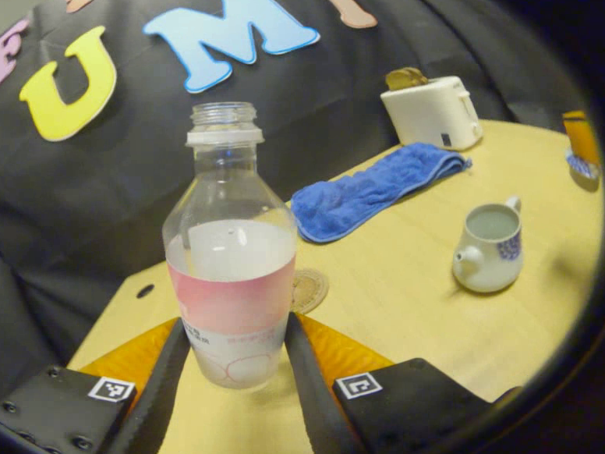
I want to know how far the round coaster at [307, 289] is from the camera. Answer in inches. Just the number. 13.1
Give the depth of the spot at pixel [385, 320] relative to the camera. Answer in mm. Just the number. 245
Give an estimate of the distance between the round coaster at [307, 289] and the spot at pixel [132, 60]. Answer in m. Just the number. 0.683
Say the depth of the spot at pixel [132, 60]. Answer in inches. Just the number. 14.4
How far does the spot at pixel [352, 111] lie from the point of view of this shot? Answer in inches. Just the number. 22.8
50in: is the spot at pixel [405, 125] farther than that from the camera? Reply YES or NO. NO
